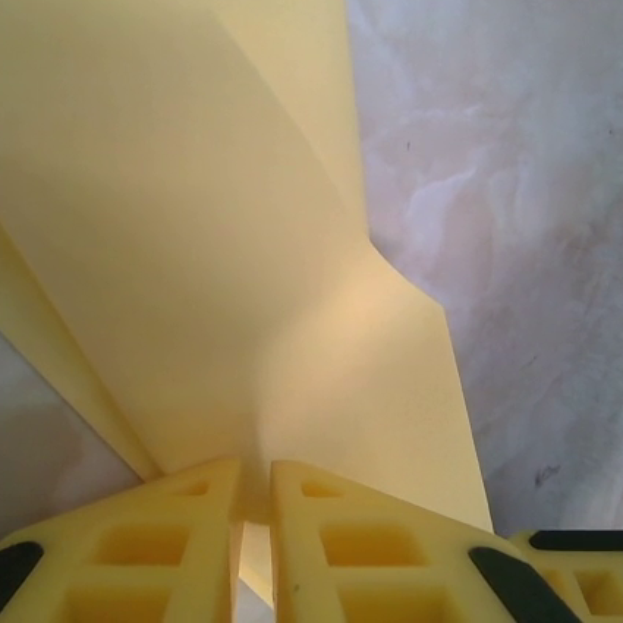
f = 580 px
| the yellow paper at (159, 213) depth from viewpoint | 7cm |
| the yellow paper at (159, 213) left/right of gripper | left |
